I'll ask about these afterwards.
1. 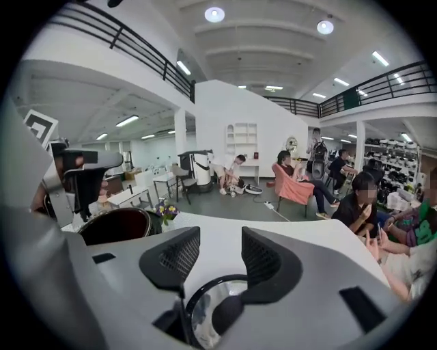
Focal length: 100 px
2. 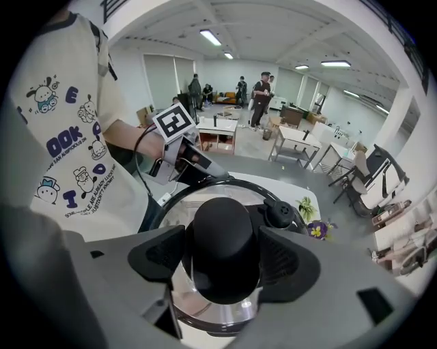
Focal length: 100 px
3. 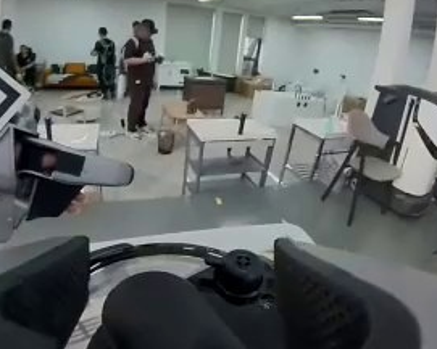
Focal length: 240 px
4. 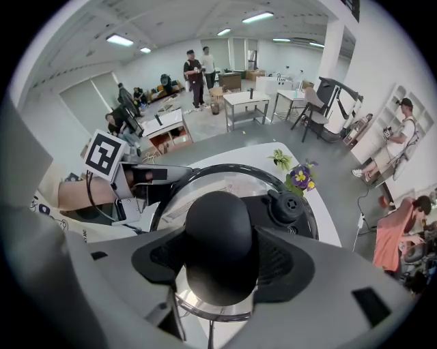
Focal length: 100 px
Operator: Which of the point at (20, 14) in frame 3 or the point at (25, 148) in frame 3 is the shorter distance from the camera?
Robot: The point at (25, 148) in frame 3.
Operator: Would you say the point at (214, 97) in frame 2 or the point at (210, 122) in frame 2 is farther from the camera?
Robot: The point at (214, 97) in frame 2.
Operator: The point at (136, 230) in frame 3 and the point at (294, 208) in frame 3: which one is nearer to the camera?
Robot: The point at (136, 230) in frame 3.
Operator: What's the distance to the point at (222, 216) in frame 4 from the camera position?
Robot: 8 cm.
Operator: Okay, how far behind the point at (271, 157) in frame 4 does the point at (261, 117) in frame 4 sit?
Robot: 162 cm.
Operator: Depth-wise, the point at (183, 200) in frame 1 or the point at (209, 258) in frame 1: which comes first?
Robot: The point at (209, 258) in frame 1.
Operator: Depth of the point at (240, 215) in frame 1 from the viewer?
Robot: 170 cm.
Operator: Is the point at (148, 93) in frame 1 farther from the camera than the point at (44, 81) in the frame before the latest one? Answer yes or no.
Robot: No.
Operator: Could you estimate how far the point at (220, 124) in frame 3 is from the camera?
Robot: 211 cm.
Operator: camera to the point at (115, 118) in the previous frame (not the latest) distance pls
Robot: 389 cm.
